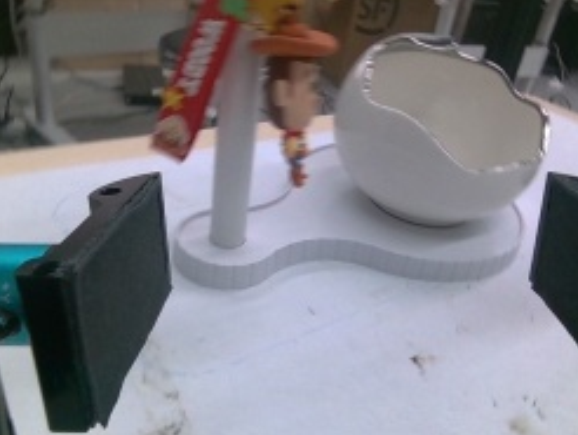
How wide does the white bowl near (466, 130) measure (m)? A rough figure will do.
Maybe 0.12 m.
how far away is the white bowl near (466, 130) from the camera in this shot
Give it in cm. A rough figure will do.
Estimated at 38 cm.
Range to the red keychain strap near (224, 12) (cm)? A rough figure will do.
The red keychain strap near (224, 12) sits about 21 cm away.
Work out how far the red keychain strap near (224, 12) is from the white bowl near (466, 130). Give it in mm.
Roughly 226 mm.
